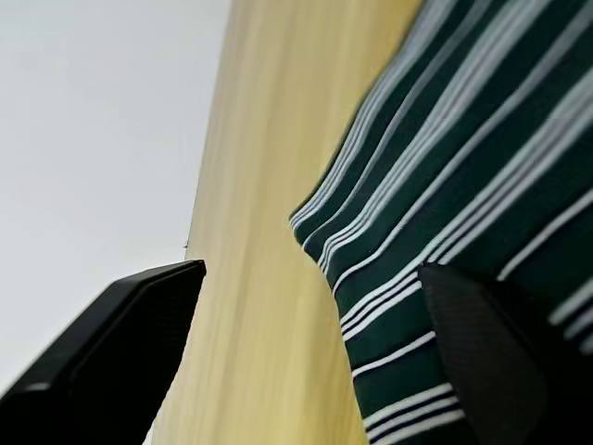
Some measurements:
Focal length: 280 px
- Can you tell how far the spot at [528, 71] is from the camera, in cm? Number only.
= 8.9
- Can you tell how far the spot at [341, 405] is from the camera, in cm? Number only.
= 13.5
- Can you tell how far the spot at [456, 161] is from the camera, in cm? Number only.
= 10.6
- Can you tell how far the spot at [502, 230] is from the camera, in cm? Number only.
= 8.7
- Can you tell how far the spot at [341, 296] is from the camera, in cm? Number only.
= 14.8
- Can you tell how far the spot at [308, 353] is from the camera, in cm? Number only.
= 16.7
